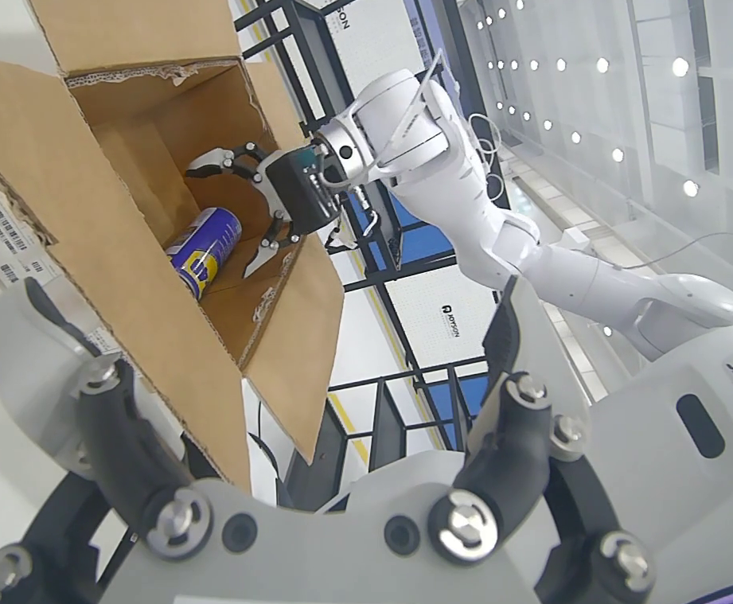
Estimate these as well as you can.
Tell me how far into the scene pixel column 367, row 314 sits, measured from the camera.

3.52m

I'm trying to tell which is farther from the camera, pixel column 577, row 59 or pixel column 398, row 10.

pixel column 577, row 59

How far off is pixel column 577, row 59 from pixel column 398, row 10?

3.47m

